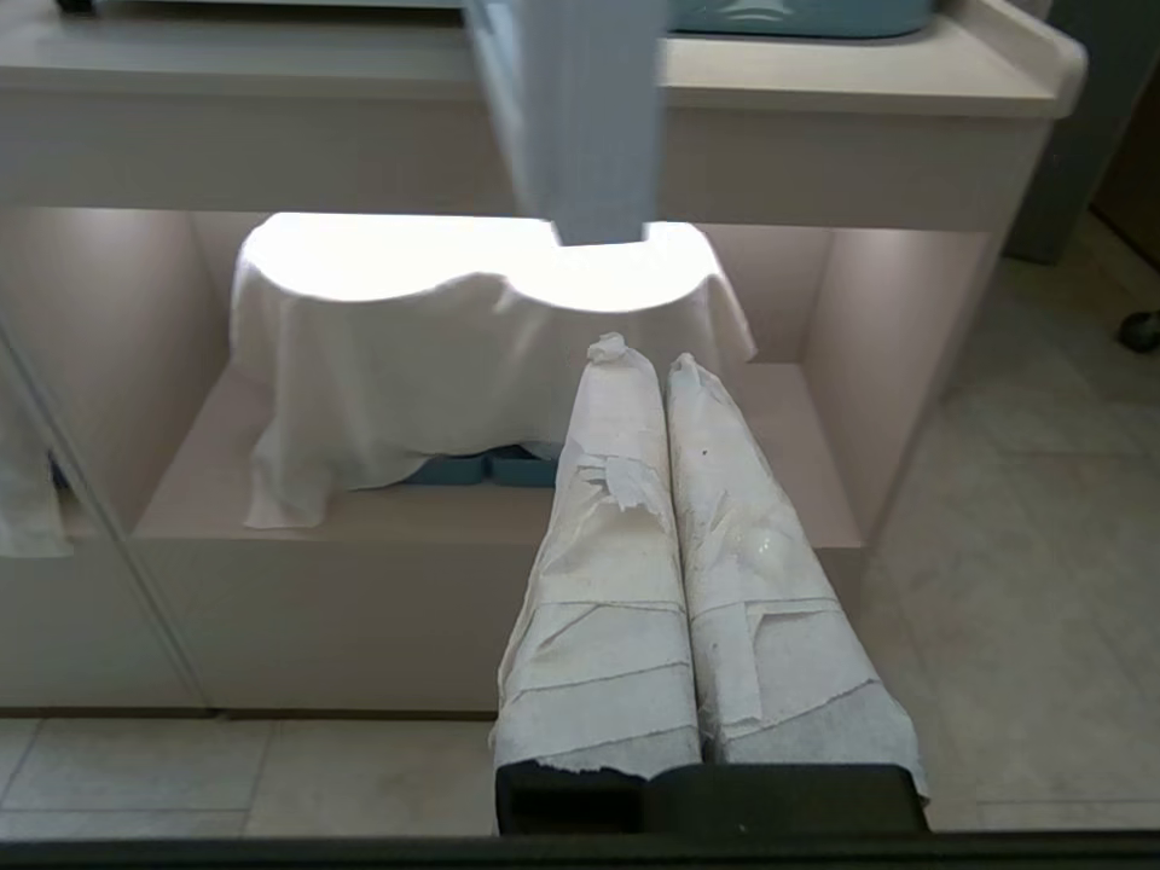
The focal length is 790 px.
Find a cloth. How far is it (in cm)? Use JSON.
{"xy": [415, 322], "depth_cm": 78.9}
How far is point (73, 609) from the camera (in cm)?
92.9
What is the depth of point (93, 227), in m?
0.769
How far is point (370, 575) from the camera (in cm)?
89.8
